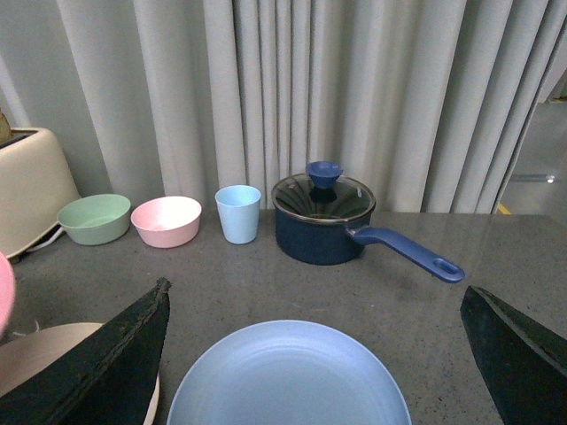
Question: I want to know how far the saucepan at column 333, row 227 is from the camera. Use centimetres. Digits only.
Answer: 51.6

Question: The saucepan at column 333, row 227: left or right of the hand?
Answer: right

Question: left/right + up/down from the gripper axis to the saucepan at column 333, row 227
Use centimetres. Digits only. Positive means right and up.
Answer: [6.3, -20.3]

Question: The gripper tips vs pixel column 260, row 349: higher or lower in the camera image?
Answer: higher

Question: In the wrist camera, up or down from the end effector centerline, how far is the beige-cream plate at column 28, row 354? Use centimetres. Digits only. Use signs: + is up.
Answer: -25.2

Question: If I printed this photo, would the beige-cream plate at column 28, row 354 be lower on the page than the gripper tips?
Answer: yes

